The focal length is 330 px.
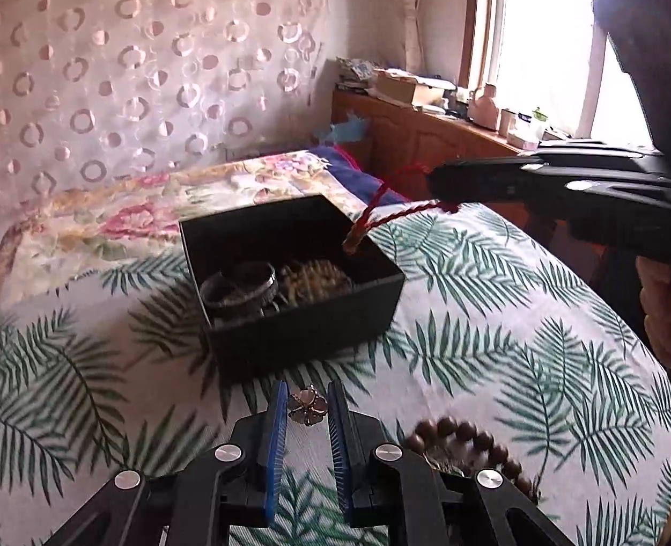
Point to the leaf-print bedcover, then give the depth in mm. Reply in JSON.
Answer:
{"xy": [496, 329], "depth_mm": 259}

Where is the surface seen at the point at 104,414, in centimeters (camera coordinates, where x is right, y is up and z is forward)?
(-14.8, -8.8, 16.0)

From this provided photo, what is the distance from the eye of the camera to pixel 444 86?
1582 mm

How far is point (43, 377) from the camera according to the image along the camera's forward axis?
0.168 metres

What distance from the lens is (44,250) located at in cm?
70.6

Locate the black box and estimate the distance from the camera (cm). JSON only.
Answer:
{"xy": [303, 313], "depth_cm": 18.3}

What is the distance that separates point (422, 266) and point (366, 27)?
2287 mm

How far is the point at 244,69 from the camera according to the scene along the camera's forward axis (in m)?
1.648

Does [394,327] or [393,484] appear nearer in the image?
[393,484]

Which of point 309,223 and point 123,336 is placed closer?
point 123,336

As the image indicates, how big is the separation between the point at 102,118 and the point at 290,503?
6.582 feet

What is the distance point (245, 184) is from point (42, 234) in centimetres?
76.0

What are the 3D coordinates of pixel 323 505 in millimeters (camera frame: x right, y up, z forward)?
(-4, -120, 141)

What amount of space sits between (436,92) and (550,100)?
628 millimetres

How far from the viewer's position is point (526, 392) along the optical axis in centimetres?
20.8

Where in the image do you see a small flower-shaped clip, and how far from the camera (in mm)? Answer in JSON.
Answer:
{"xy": [307, 405], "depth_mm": 118}

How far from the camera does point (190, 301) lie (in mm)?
250

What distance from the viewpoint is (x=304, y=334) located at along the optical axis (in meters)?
0.195

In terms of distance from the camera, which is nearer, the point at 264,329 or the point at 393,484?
the point at 393,484

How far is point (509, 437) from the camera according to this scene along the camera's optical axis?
17.9 cm

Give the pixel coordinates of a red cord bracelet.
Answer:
(376, 213)
